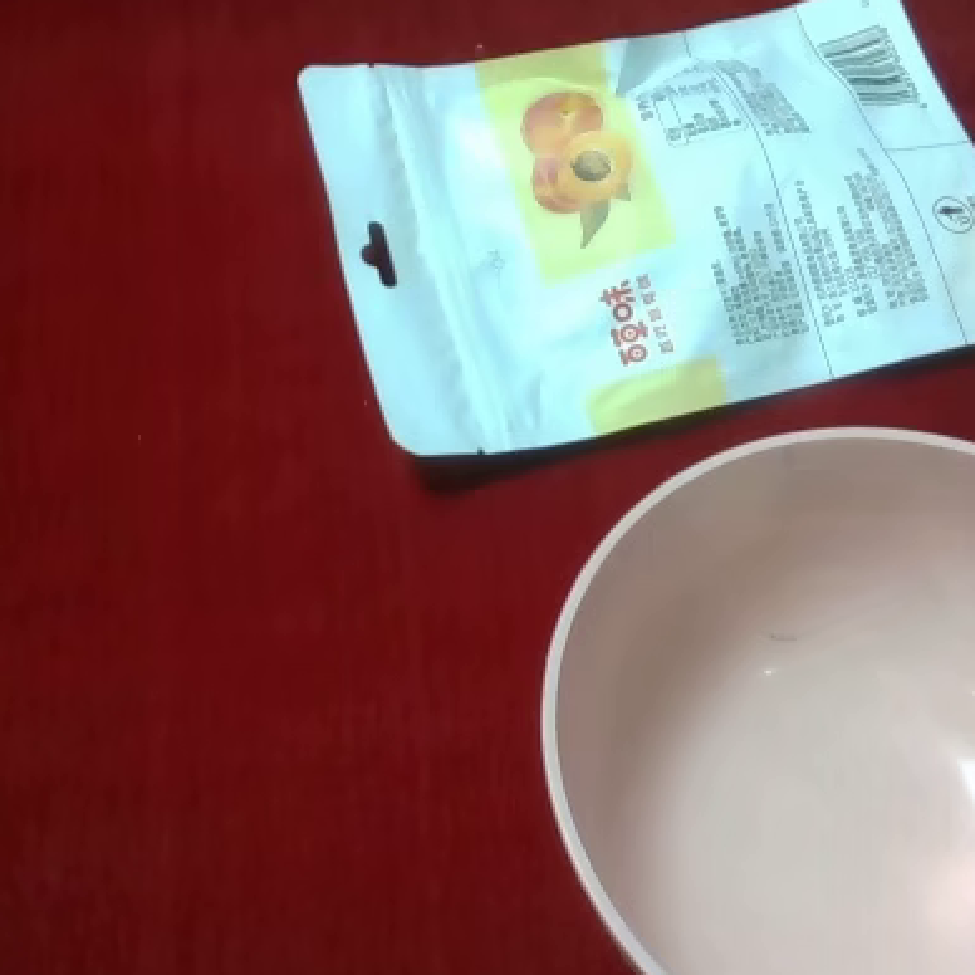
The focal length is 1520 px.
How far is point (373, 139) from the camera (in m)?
0.456
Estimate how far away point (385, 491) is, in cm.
42.0
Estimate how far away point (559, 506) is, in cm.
41.8
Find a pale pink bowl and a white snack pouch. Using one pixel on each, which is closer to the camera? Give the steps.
Pale pink bowl: at (878, 745), depth ≈ 37.4 cm
White snack pouch: at (677, 199), depth ≈ 44.7 cm
Compare the depths: 37.4 < 44.7
Closer: pale pink bowl
